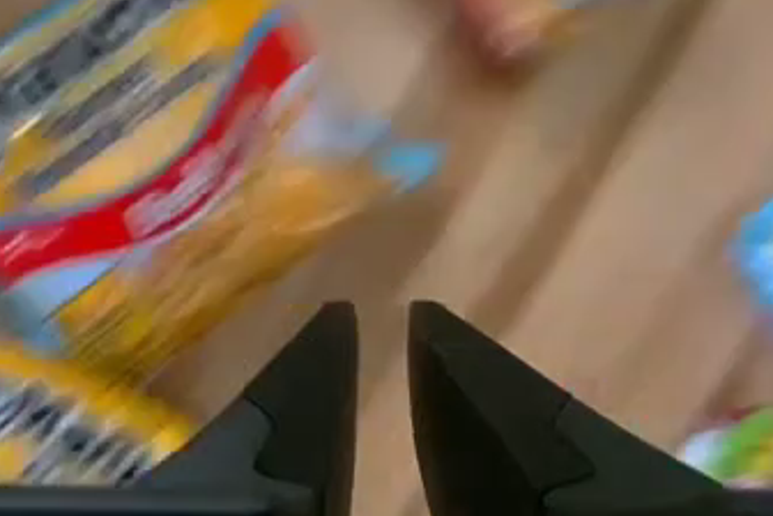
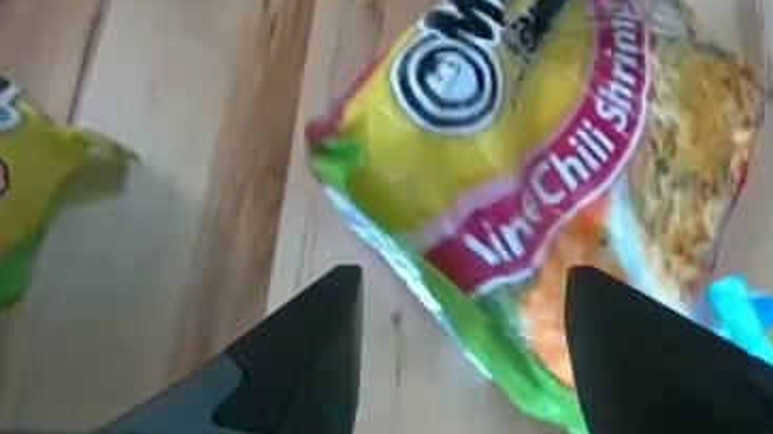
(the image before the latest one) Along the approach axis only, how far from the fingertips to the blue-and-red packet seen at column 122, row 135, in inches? 4.2
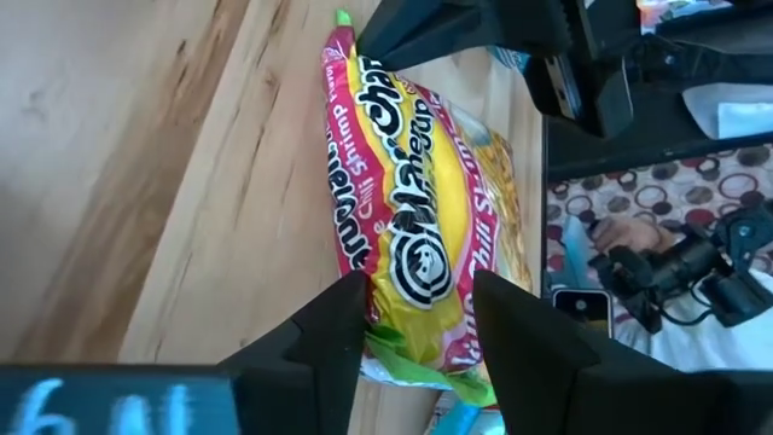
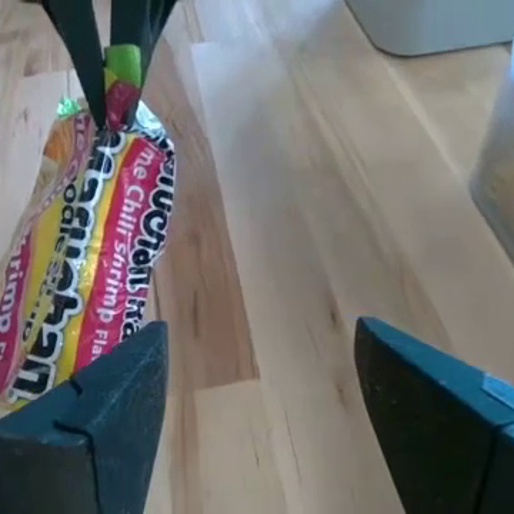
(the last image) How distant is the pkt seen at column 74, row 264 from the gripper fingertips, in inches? 2.3
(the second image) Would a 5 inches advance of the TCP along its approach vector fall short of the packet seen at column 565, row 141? No
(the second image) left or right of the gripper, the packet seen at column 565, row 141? right
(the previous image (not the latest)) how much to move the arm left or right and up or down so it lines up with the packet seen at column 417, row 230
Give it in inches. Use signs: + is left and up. [+0.1, +0.6]
